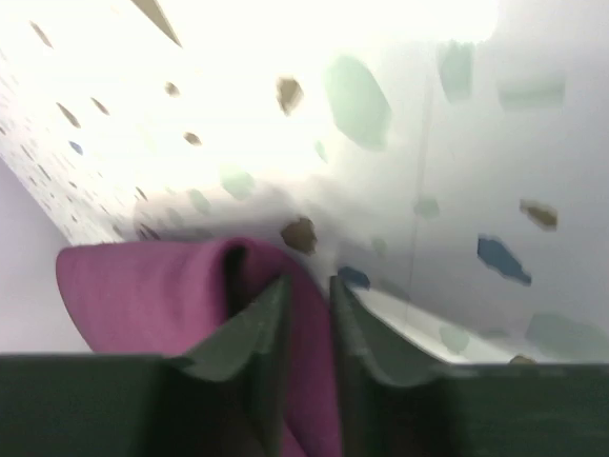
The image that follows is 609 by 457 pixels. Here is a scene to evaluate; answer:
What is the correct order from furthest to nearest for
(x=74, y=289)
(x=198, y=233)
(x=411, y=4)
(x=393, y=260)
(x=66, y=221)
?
1. (x=66, y=221)
2. (x=74, y=289)
3. (x=198, y=233)
4. (x=393, y=260)
5. (x=411, y=4)

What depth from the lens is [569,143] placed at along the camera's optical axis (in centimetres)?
7.2

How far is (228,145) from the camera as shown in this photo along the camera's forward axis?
0.148 metres

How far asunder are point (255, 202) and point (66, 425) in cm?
13.5

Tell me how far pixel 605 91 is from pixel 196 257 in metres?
0.126

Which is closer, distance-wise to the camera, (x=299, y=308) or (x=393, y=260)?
(x=393, y=260)

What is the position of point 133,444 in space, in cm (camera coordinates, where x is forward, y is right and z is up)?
(3.0, -1.2, -1.6)

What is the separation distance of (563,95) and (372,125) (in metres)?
0.041

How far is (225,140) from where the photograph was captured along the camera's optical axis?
14.7cm

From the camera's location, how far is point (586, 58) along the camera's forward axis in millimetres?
62

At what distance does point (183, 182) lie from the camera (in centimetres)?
19.7

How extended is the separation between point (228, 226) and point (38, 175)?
0.357 m

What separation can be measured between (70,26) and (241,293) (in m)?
0.128

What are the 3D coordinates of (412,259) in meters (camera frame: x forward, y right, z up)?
(0.122, 0.032, -0.009)

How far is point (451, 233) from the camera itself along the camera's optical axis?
0.105 m

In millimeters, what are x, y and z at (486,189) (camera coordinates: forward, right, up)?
(90, 40, 9)

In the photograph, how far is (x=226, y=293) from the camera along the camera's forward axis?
143 millimetres

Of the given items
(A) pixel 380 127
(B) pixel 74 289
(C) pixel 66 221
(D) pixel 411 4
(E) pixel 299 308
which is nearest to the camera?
(D) pixel 411 4

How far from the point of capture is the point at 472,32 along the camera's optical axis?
7.1 cm

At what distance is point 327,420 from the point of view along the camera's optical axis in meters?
0.162

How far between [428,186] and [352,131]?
0.077ft

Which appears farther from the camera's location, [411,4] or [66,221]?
[66,221]

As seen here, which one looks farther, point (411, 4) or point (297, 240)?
point (297, 240)
